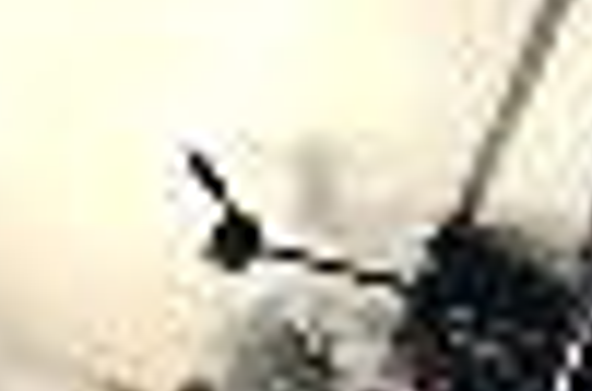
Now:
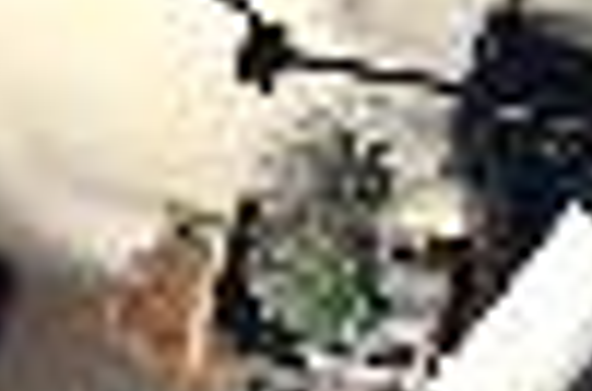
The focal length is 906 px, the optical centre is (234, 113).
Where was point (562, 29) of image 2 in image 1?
[506, 242]
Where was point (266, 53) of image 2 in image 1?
[236, 239]
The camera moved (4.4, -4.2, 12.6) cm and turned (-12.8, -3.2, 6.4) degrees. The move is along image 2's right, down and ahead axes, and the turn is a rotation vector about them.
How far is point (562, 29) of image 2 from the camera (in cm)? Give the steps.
In image 1: (506, 242)
Lens distortion: too large to triangulate
Depth by eye ~ 125.0 cm
